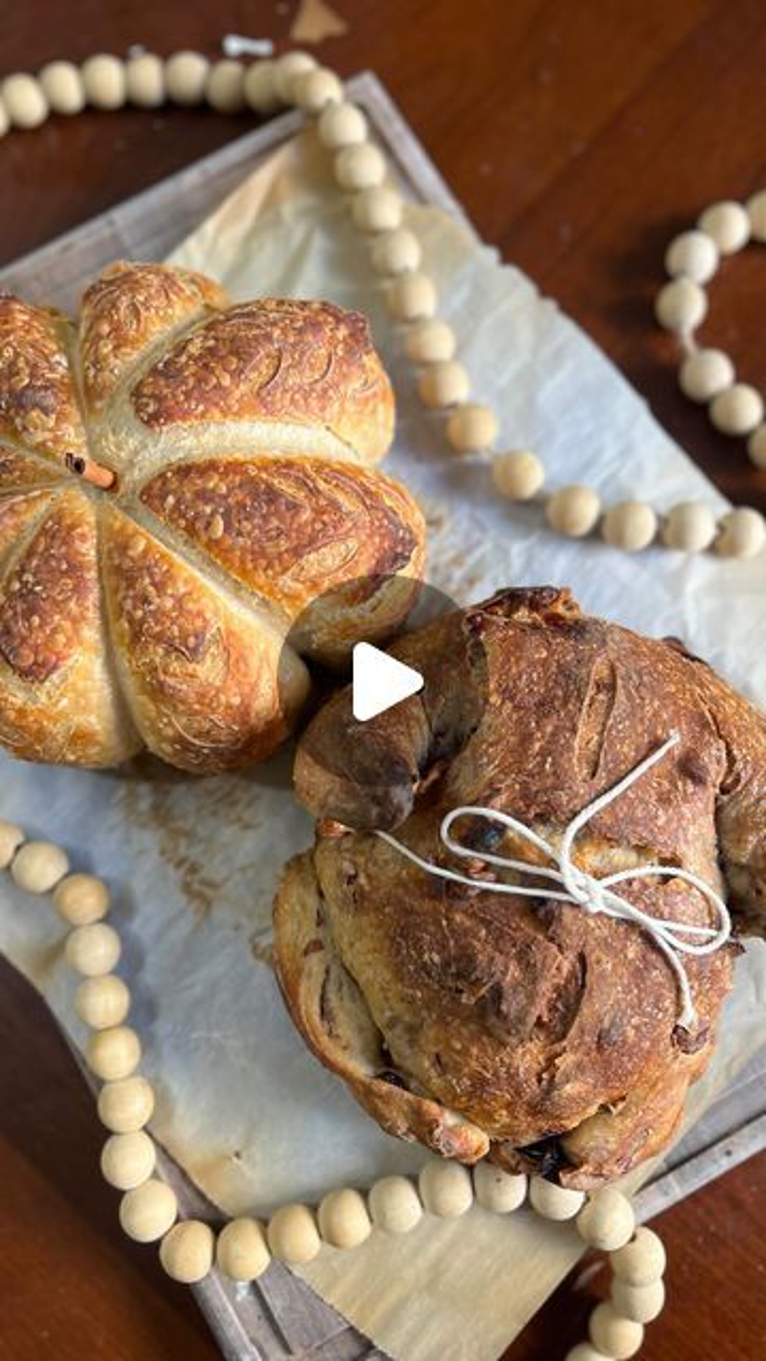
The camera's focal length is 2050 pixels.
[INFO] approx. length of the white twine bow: 130 millimeters
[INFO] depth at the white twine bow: 727 millimeters
